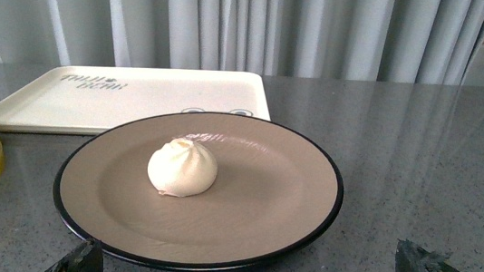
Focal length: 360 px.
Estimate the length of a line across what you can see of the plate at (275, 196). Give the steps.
Real size ≈ 21.2 cm
Edges: (53, 191), (342, 191)
Size in the image = 342 - 53 = 289 px
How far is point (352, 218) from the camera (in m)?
0.32
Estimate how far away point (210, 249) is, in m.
0.22
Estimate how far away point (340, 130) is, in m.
0.49
